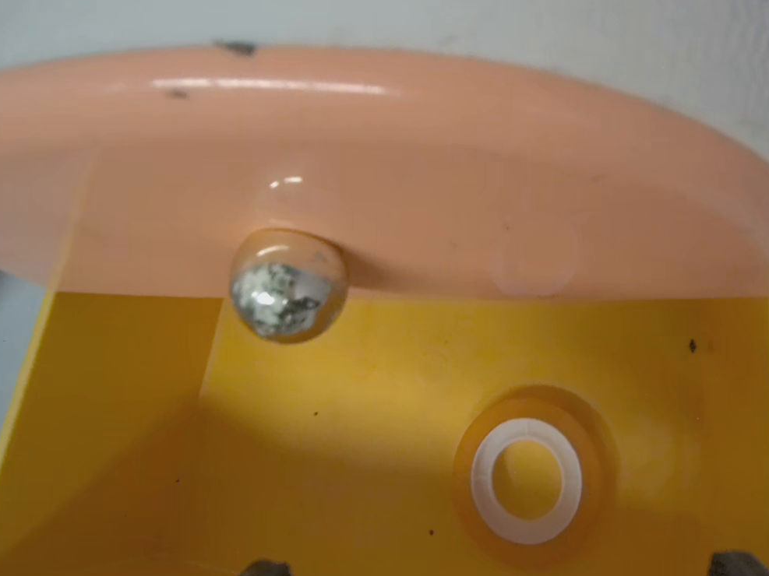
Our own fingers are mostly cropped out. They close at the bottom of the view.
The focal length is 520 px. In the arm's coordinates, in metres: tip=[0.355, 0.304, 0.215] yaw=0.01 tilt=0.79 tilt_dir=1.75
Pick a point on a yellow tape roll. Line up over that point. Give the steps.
Yellow tape roll: pixel (526, 432)
Where the gripper would land: (521, 513)
Error right in the image ≈ 0.002 m
Error up in the image ≈ 0.027 m
Image right, in the arm's axes = (cos(yaw), sin(yaw)) = (cos(0.01), sin(0.01)) = (1.000, 0.010)
Image up, in the arm's axes = (-sin(yaw), cos(yaw)) = (-0.010, 1.000)
Move = error right × image right + error up × image up = 0.002 × (1.000, 0.010) + 0.027 × (-0.010, 1.000) = (0.002, 0.027) m
New position = tip + move = (0.355, 0.304) + (0.002, 0.027) = (0.357, 0.331) m
Length of the move = √(0.002² + 0.027²) = 0.027 m
Lined up before moving (within 0.02 m)? 0.027 ≥ 0.02, so no
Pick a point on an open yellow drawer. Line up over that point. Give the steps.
Open yellow drawer: pixel (101, 436)
Where the gripper would land: (521, 513)
Error right in the image ≈ -0.147 m
Error up in the image ≈ 0.023 m
Image right, in the arm's axes = (cos(yaw), sin(yaw)) = (cos(0.01), sin(0.01)) = (1.000, 0.010)
Image up, in the arm's axes = (-sin(yaw), cos(yaw)) = (-0.010, 1.000)
Move = error right × image right + error up × image up = -0.147 × (1.000, 0.010) + 0.023 × (-0.010, 1.000) = (-0.147, 0.022) m
New position = tip + move = (0.355, 0.304) + (-0.147, 0.022) = (0.208, 0.326) m
Length of the move = √((-0.147)² + 0.022²) = 0.149 m
Lined up before moving (within 0.02 m)? 0.149 ≥ 0.02, so no
